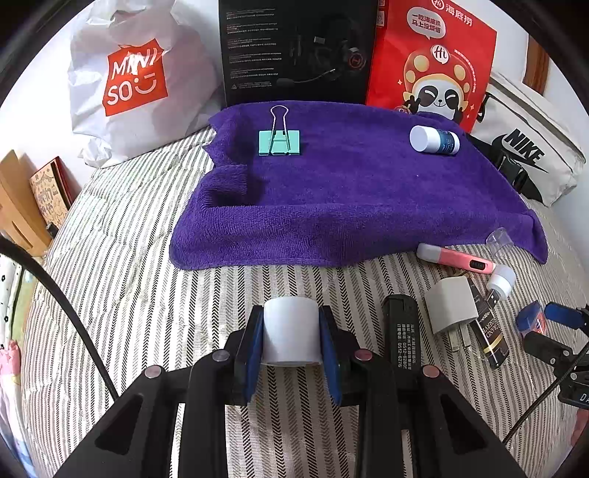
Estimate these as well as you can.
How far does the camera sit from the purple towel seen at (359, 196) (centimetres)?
18.0 cm
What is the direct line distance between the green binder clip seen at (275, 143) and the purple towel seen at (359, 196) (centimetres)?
10.2 cm
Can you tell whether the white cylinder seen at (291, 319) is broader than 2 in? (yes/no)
no
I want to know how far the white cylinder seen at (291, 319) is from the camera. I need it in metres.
0.100 m
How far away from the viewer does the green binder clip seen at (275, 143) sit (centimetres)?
20.9 cm
